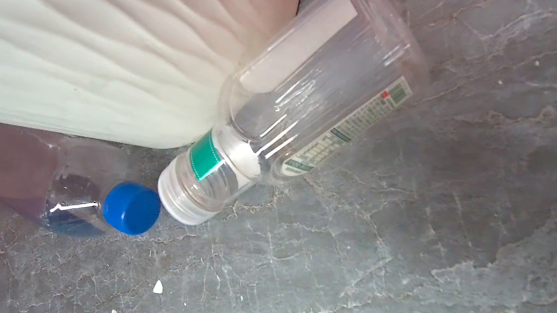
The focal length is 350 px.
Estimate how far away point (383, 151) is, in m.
0.201
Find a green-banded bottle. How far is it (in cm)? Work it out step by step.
Pixel: (314, 91)
Edge pixels: (247, 66), (321, 162)
Span in pixels = √((321 - 247)² + (162 - 66)²) = 121 px
Real span ≈ 6.2 cm
Distance = focal length · real span / span in pixels = 350 · 6.2 / 121 = 17.9 cm
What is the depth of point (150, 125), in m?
0.216
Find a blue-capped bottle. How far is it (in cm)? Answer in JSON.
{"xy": [65, 183], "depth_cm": 22.7}
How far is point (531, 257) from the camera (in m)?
0.161
